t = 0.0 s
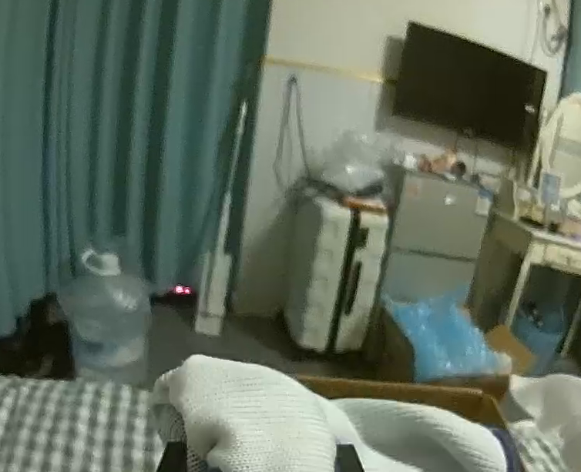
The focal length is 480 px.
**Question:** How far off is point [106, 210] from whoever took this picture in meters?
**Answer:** ~2.04 m.

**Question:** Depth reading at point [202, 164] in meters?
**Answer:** ~2.05 m.

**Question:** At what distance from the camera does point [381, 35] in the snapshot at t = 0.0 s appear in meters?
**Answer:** ~1.92 m.

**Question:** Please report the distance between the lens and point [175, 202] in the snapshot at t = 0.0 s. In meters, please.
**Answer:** ~2.07 m.

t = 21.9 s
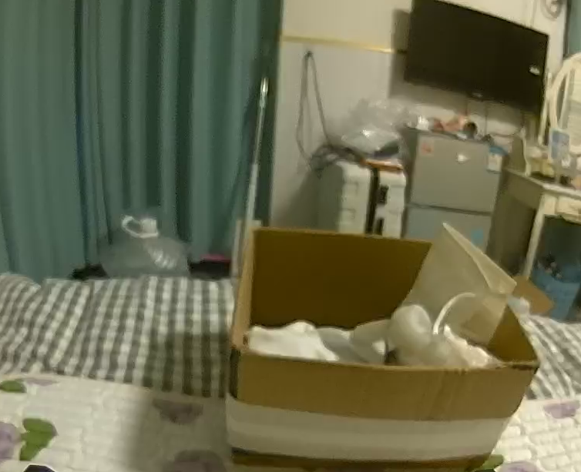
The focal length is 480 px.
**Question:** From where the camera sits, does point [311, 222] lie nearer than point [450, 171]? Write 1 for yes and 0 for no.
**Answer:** 0

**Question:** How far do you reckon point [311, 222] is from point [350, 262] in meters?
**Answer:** ~1.80 m.

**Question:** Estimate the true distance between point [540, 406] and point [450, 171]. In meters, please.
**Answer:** ~1.55 m.

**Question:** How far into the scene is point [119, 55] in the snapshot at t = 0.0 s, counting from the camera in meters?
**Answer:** ~1.87 m.

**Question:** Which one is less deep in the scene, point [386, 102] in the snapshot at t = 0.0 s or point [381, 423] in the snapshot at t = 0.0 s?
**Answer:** Point [381, 423] in the snapshot at t = 0.0 s.

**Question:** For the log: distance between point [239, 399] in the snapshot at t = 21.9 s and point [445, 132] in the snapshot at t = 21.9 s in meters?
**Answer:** ~1.80 m.

